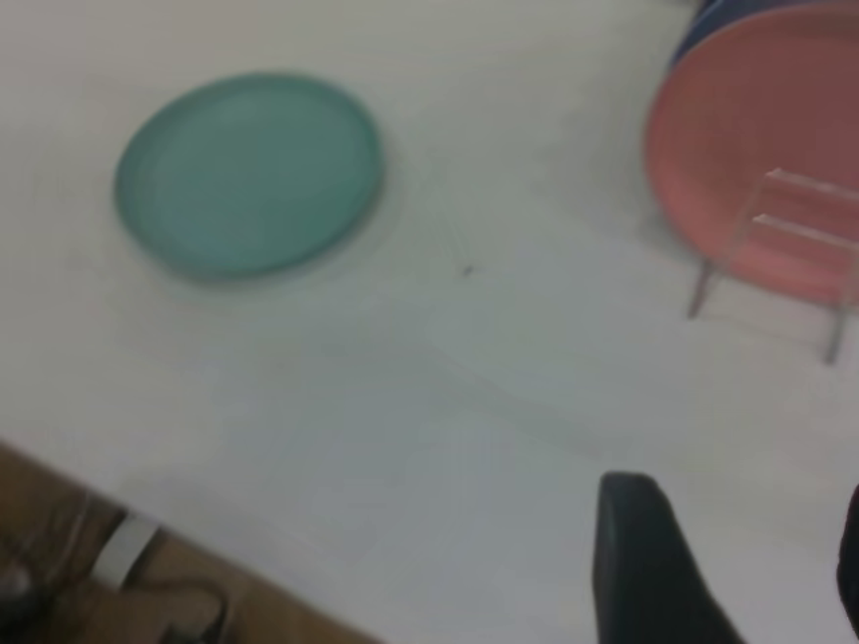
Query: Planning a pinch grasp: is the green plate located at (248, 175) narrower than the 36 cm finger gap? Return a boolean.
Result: True
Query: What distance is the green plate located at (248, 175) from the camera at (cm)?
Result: 63.9 cm
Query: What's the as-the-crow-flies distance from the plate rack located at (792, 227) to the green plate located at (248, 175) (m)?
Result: 0.391 m
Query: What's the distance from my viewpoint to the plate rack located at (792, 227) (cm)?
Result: 51.8 cm
